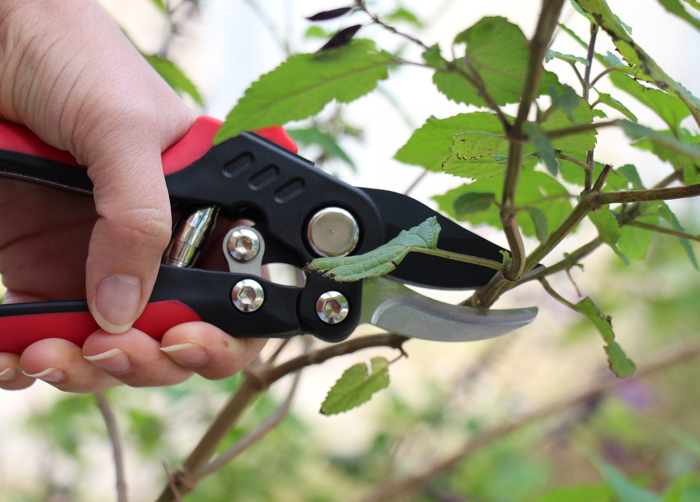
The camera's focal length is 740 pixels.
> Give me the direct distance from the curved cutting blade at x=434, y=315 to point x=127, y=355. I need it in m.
around 0.091 m
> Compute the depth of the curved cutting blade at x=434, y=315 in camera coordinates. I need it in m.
around 0.207 m
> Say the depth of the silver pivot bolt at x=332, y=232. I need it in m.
around 0.220 m
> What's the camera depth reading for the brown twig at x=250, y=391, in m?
around 0.226 m
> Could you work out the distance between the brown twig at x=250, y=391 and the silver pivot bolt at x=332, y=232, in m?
around 0.055 m
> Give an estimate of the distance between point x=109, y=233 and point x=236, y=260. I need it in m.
around 0.041 m
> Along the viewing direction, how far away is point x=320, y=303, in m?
around 0.220 m
